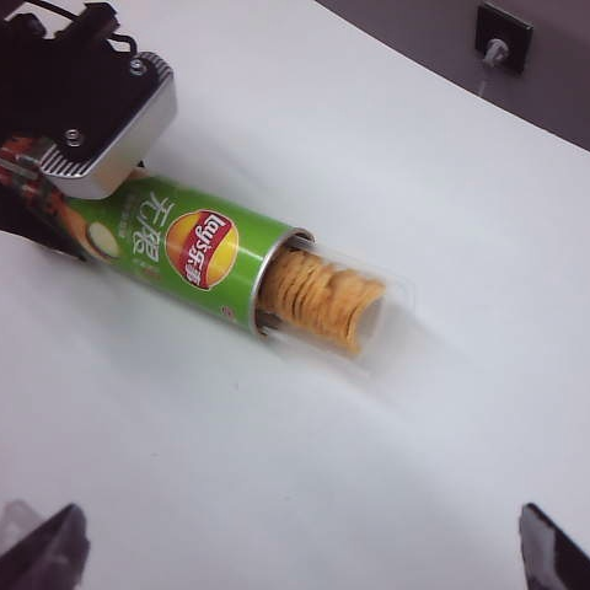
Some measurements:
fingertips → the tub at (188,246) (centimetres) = 23.6
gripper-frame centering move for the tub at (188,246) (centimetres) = left 8.6 / down 5.7
